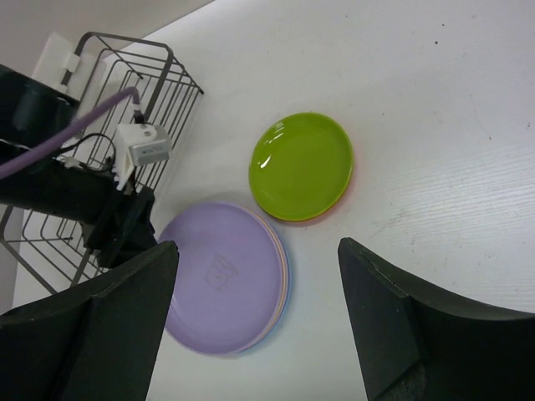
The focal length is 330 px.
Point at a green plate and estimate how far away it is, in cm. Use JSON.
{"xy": [302, 163], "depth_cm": 45.0}
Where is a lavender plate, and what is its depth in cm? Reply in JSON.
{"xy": [227, 294], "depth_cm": 45.1}
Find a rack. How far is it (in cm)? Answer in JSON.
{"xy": [48, 250], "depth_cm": 68.3}
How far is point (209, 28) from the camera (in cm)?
59.3
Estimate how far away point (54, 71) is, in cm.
57.4
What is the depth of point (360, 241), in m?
0.403
